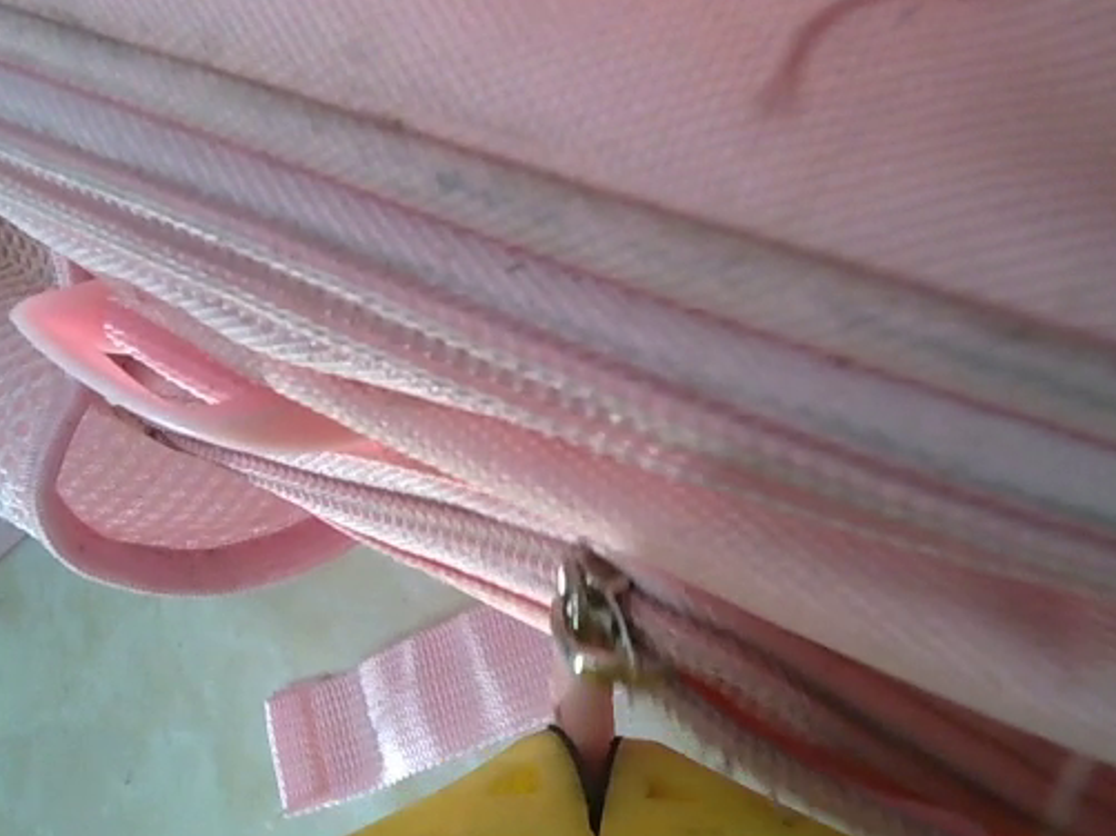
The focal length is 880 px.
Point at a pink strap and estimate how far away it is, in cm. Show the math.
Location: (454, 690)
Opposite edges: (387, 649), (432, 765)
Apparent size = √((432 - 387)² + (765 - 649)²) = 124 px
Physical size ≈ 2.6 cm
Depth = focal length · physical size / apparent size = 880 · 2.6 / 124 = 18.5 cm
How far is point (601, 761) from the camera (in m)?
0.085
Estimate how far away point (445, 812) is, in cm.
7.5
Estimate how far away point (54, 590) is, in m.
0.245
